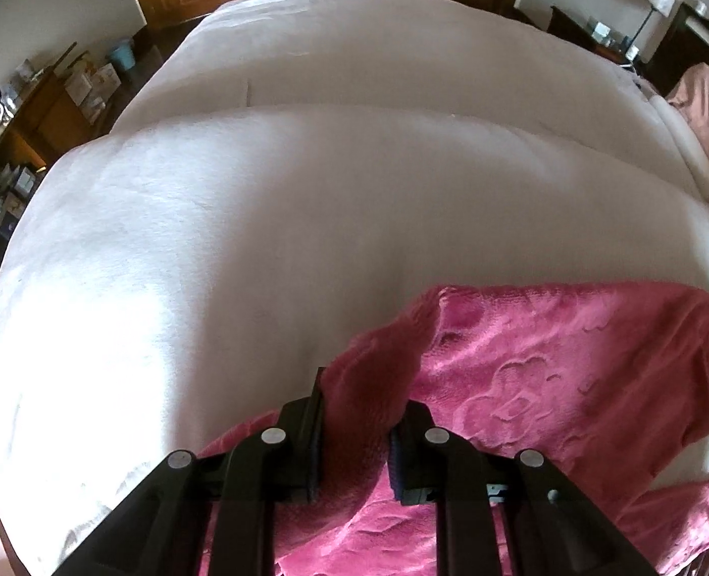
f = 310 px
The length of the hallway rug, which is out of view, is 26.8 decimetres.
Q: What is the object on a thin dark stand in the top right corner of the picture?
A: It is a lamp with a pale shade.
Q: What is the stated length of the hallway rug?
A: 26.8 decimetres
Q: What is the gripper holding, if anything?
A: A pink towel-like cloth
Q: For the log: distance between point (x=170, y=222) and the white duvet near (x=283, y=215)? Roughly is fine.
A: 9 centimetres.
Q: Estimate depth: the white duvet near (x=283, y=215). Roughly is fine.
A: 22 centimetres.
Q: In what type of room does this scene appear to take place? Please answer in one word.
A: Bedroom
